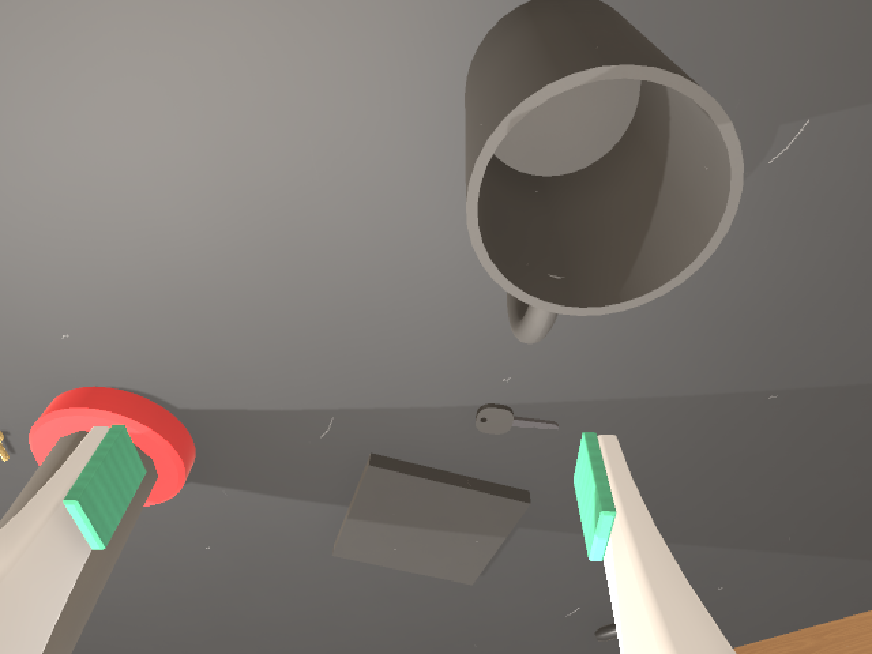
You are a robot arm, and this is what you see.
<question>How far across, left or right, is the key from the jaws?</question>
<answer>right: 1.9 inches</answer>
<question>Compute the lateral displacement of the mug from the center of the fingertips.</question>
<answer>right: 2.9 inches</answer>
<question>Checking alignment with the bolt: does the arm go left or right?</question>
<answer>left</answer>
